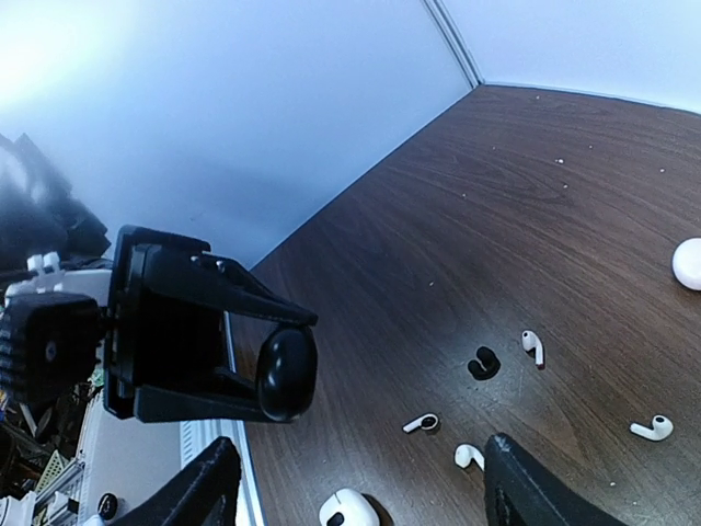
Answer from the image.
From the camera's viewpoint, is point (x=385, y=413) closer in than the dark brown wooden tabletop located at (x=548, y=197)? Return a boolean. true
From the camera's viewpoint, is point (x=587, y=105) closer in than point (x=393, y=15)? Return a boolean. true
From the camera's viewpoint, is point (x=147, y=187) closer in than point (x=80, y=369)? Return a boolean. false
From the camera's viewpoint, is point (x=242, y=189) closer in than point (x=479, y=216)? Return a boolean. false
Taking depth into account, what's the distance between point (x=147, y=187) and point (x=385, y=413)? 59.6 centimeters
